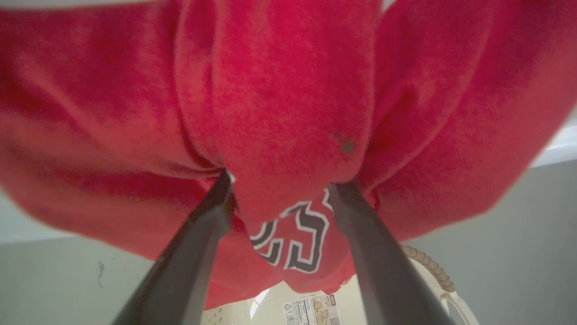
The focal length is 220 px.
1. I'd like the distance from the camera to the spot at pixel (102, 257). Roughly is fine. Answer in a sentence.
I'd estimate 356 mm.
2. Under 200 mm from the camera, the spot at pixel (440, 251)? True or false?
false
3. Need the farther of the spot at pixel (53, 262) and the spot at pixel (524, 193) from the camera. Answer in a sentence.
The spot at pixel (524, 193) is the more distant one.
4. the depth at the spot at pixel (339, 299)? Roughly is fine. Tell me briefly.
About 344 mm.
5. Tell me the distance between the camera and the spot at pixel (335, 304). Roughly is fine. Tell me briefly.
Close to 342 mm.
